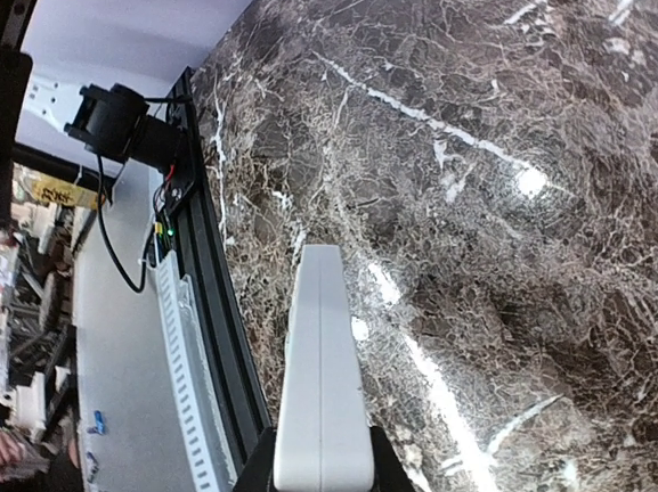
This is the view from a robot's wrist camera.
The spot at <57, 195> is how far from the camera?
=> 66.2 cm
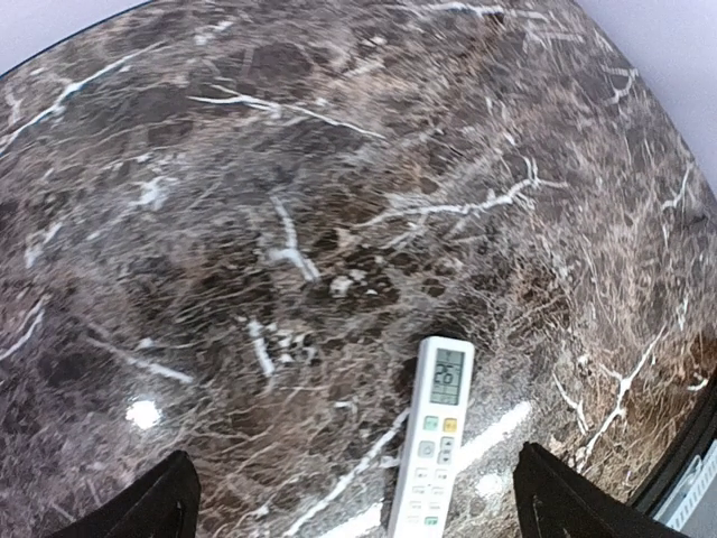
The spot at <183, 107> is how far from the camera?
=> 28.6 cm
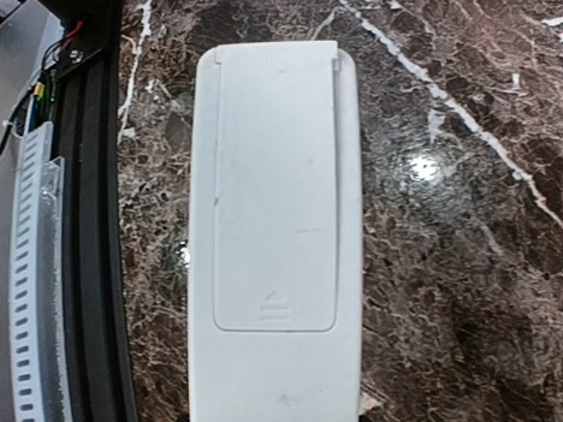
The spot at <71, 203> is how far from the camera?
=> 28.6 cm
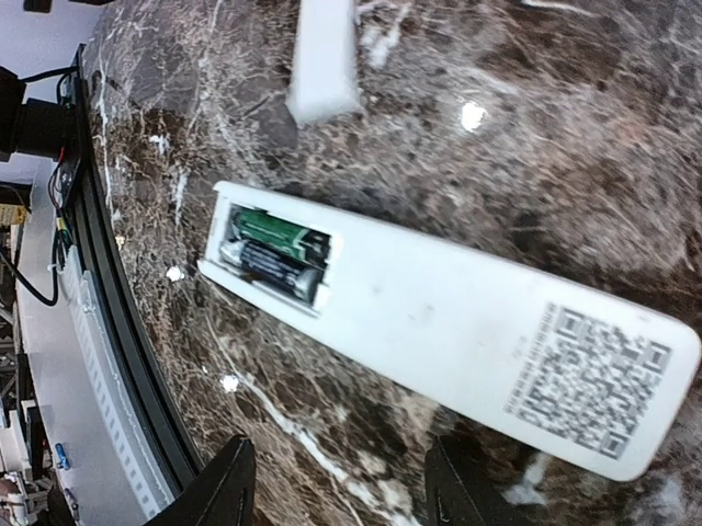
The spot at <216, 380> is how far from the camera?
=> 16.0 cm
